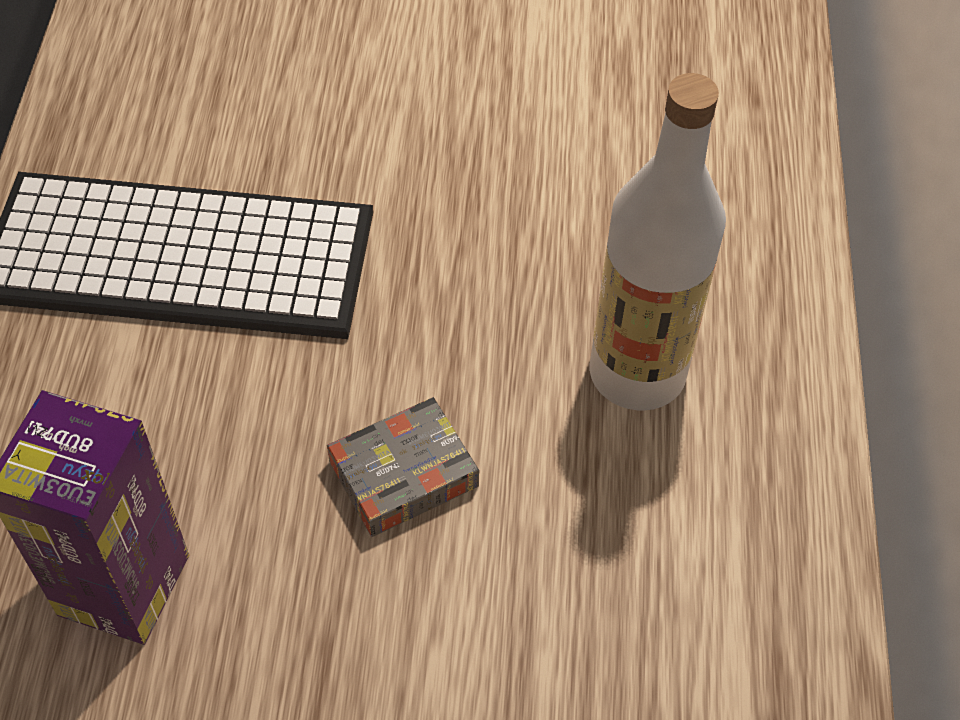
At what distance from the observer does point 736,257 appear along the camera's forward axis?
114.6cm

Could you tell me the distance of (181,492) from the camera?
39.98 inches

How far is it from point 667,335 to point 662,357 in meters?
0.028

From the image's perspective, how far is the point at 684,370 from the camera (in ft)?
3.414

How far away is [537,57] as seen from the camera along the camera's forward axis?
1.272 meters

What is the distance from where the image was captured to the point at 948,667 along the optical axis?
0.945 metres

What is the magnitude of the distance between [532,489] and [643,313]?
0.160 meters

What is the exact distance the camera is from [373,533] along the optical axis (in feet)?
3.259

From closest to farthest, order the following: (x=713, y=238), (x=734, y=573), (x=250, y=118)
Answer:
(x=713, y=238)
(x=734, y=573)
(x=250, y=118)

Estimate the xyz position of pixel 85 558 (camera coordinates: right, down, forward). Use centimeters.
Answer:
(-24.0, 12.1, 84.7)

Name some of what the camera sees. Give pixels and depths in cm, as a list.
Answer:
- box [403, 466]: 100.1 cm
- bottle [660, 259]: 90.8 cm

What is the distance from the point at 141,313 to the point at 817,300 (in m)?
0.539

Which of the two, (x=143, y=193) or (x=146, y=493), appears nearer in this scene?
(x=146, y=493)

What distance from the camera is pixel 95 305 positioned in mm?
1092

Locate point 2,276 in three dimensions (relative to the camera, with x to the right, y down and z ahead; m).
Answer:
(-0.378, -0.066, 1.102)

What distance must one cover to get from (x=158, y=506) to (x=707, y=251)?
39.4 centimetres

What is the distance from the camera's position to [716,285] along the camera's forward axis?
1.129 metres

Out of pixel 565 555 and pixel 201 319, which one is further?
pixel 201 319
